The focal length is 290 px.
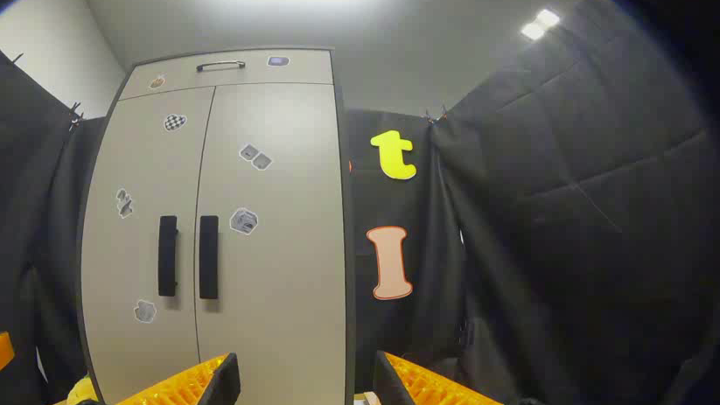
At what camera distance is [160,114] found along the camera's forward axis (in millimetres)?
456

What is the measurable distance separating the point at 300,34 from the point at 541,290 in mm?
2098

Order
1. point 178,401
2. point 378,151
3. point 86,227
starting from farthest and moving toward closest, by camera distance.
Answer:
point 378,151, point 86,227, point 178,401

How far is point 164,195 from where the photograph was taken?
409mm

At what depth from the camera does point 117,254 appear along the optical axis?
0.350 meters

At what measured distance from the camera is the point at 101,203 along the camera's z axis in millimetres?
366

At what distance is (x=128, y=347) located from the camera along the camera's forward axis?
0.990 ft

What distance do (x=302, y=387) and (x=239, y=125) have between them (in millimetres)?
546

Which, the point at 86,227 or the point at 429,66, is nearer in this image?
the point at 86,227

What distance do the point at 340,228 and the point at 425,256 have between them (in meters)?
0.748

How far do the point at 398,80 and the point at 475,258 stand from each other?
1.262m

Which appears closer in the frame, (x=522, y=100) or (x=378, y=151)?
(x=522, y=100)

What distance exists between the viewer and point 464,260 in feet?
3.498

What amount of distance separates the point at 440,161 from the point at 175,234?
1152mm

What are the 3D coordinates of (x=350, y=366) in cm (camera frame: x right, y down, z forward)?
(-0.5, 30.1, 39.0)

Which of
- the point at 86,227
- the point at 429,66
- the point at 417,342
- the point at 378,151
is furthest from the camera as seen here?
the point at 429,66

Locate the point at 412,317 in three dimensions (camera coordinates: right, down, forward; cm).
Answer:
(22.5, 50.6, 102.1)

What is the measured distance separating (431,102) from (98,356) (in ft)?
6.202

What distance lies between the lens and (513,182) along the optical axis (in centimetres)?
83.6

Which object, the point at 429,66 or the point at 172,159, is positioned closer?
the point at 172,159

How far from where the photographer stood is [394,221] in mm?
1135

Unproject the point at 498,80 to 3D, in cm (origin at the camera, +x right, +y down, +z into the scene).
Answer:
(54.7, -53.9, 89.6)

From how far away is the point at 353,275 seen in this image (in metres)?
0.442
